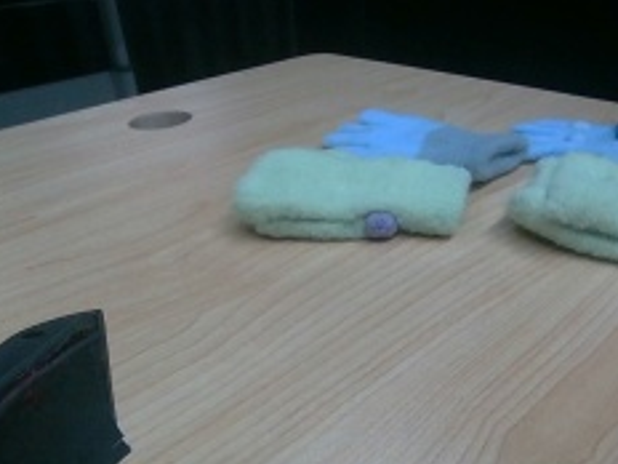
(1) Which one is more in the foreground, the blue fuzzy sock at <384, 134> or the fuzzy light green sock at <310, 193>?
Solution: the fuzzy light green sock
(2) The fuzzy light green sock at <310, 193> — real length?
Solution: 0.109 meters
